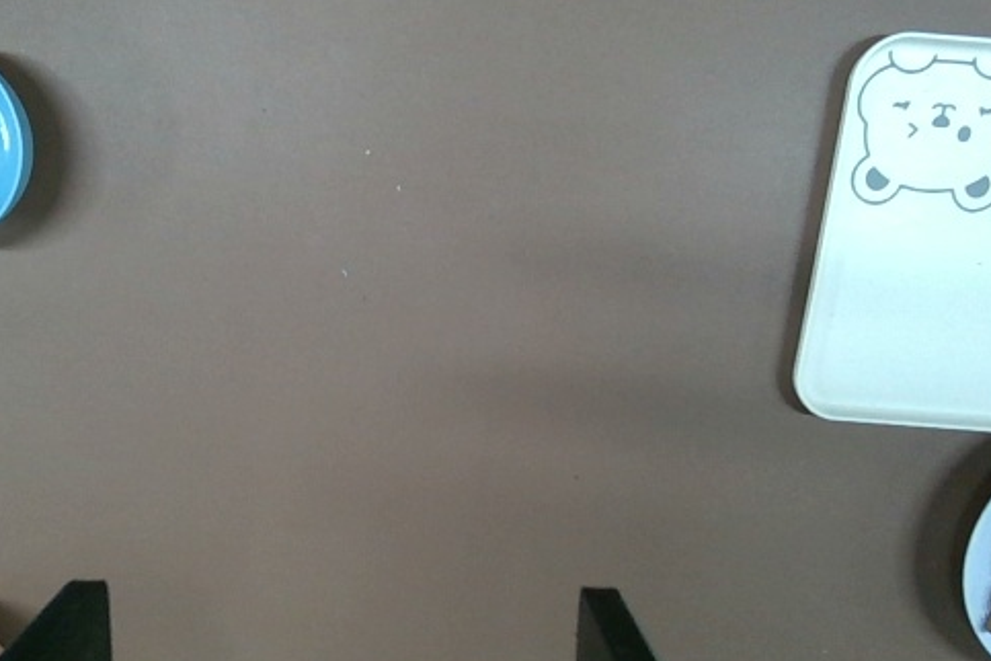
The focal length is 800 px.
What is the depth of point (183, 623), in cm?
63.0
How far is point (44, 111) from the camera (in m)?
0.55
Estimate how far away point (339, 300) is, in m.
0.57
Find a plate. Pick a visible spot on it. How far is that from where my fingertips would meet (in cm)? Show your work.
Where the fingertips would meet: pixel (346, 632), depth ≈ 16.4 cm
Plate: pixel (926, 310), depth ≈ 56.3 cm
Ahead = object depth − fingertip depth = 56.3 − 16.4 = 39.9 cm
Right of the fingertips ≈ 38.9 cm
Down from the fingertips ≈ -7.7 cm
Straight-line distance = √(ahead² + right² + down²) = √(39.9² + 38.9² + (-7.7)²) = 56.3 cm
